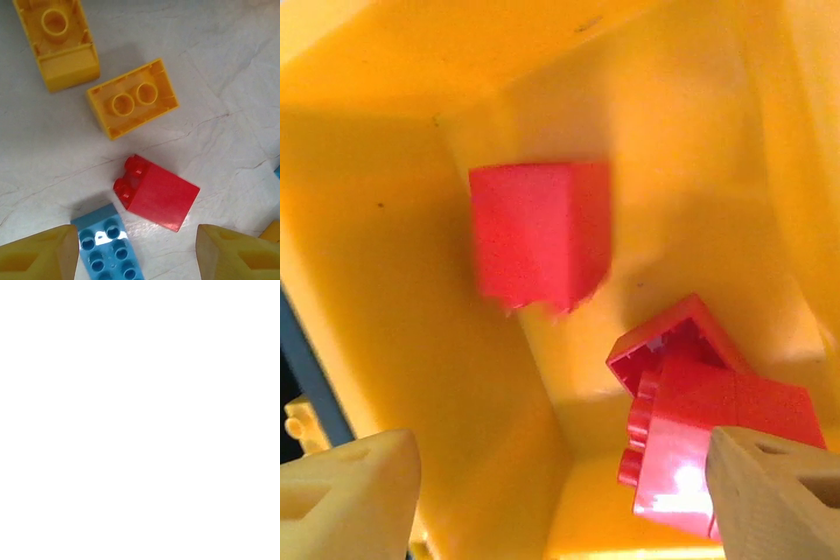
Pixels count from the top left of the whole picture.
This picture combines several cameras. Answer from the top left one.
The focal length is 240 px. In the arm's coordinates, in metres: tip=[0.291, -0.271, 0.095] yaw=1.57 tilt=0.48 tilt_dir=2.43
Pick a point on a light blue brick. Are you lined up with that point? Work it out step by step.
Light blue brick: pixel (108, 254)
Going straight down, the gripper lands at: (100, 189)
Gap right in the image ≈ 0.001 m
Gap up in the image ≈ -0.038 m
Image right, in the arm's axes = (cos(yaw), sin(yaw)) = (cos(1.57), sin(1.57)) = (0.001, 1.000)
Image up, in the arm's axes = (-sin(yaw), cos(yaw)) = (-1.000, 0.001)
Move = gap right × image right + gap up × image up = 0.001 × (0.001, 1.000) + (-0.038) × (-1.000, 0.001) = (0.038, 0.001) m
Goal = tip + move = (0.291, -0.271) + (0.038, 0.001) = (0.329, -0.270) m
Distance to move = √(0.038² + 0.001²) = 0.038 m
Lined up (within 0.02 m)? 0.038 ≥ 0.02, so no
